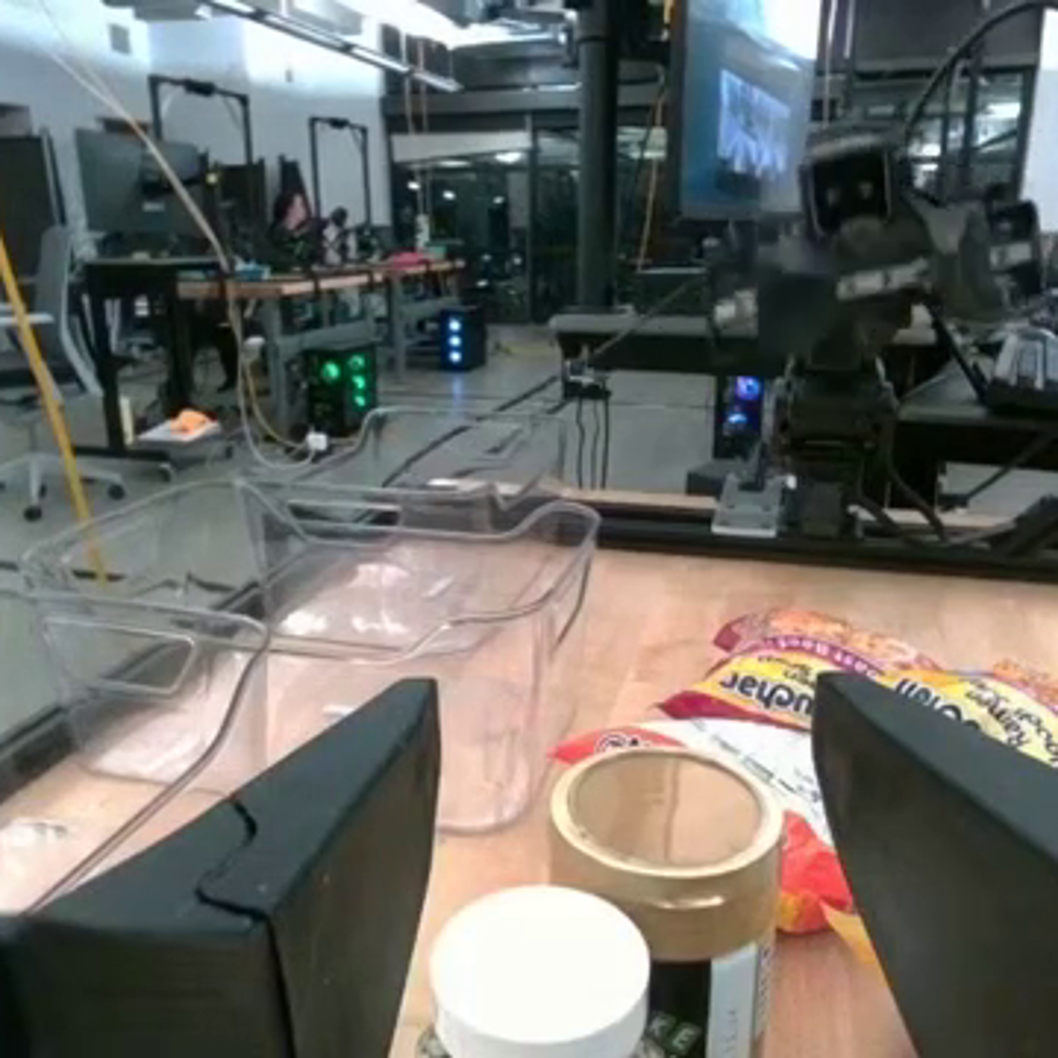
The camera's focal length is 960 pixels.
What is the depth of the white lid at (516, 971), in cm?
18.9
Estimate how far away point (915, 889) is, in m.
0.082
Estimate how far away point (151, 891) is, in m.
0.060
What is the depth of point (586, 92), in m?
1.145
